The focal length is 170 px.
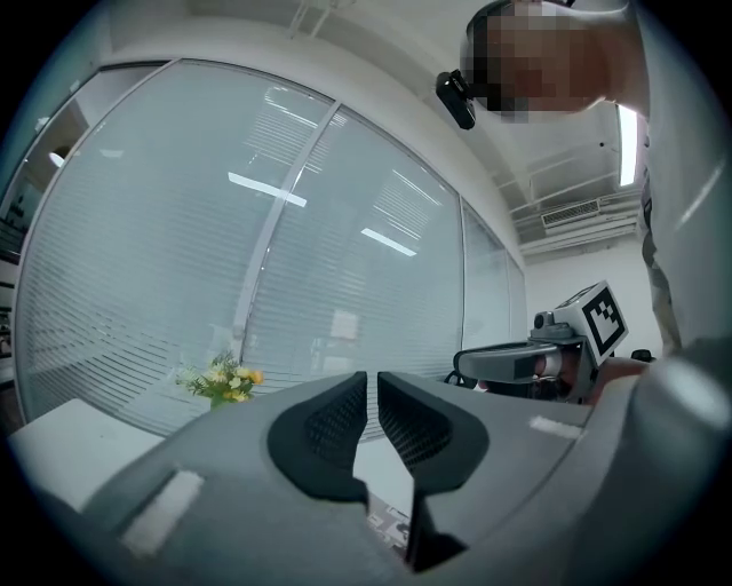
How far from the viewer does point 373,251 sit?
2.291 ft

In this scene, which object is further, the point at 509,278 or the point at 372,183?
the point at 509,278

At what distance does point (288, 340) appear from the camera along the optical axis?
49.5cm

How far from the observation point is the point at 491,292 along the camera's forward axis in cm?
130.5

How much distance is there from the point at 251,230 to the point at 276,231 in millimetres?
79

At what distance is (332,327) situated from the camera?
57.4 centimetres

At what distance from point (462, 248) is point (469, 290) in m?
0.289

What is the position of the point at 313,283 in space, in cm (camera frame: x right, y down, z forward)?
(-17.7, -2.1, 55.8)

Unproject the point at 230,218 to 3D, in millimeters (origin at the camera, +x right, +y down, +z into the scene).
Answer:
(-422, -221, 428)

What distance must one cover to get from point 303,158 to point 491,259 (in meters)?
1.649

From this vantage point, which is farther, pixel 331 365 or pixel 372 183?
pixel 372 183

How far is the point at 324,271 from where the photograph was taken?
0.581m

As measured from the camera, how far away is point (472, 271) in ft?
3.750

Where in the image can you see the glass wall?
(229,229)

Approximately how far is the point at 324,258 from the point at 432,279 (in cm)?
57.8

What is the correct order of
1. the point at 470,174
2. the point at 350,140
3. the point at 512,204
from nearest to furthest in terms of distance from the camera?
the point at 350,140 < the point at 470,174 < the point at 512,204

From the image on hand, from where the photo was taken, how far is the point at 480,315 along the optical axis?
114.4cm

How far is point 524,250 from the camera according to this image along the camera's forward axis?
221.2cm
